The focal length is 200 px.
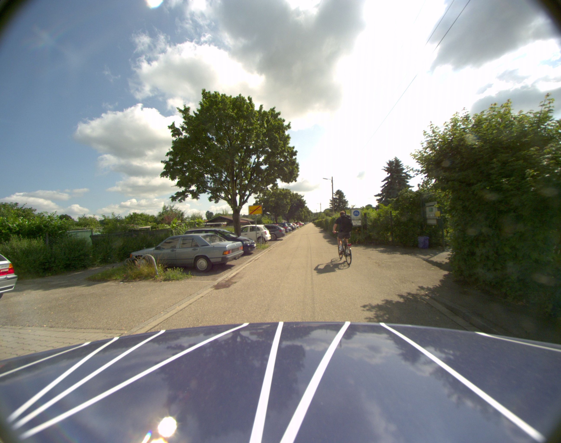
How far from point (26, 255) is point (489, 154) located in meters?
13.1

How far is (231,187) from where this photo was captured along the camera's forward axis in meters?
15.0

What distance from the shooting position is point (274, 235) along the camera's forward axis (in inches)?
683

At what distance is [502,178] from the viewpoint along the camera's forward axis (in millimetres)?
3069

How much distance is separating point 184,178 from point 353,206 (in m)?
48.7

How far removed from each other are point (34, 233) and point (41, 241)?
38cm

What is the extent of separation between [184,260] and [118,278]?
6.58 feet

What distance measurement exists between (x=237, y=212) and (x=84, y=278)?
7735 mm

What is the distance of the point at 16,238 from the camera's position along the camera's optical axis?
7565 millimetres

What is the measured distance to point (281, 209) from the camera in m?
27.6

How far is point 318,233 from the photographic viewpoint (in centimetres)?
2467

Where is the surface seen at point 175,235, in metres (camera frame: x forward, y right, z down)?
(15.02, -8.09, 0.87)

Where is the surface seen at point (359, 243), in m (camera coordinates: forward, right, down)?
(11.75, 4.63, 1.18)

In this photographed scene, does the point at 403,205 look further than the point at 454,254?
Yes

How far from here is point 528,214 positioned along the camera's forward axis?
8.58ft

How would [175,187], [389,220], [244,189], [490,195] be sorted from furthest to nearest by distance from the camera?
1. [244,189]
2. [175,187]
3. [389,220]
4. [490,195]

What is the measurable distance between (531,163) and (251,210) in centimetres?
1185

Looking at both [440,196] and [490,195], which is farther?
[440,196]

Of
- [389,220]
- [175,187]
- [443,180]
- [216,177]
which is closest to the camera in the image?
[443,180]

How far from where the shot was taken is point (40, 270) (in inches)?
281

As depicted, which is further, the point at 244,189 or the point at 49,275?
the point at 244,189

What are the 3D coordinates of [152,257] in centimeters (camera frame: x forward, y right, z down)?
(729, -477, 125)

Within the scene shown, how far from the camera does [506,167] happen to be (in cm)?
298
